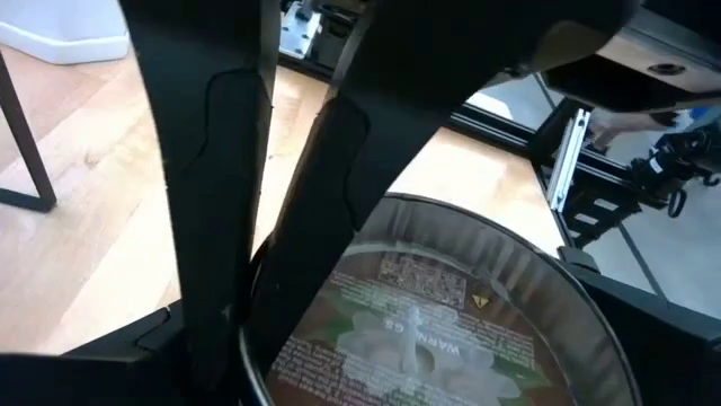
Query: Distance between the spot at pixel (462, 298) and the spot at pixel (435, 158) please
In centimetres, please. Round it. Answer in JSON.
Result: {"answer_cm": 42}
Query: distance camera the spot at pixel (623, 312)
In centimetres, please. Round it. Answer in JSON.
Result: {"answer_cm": 7}
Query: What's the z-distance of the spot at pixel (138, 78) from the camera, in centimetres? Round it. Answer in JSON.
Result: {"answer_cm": 39}
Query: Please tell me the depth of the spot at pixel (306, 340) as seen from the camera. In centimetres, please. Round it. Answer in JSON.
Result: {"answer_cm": 9}
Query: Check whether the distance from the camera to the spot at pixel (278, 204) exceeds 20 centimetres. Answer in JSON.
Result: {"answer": true}
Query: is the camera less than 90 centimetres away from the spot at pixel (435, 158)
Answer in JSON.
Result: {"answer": true}
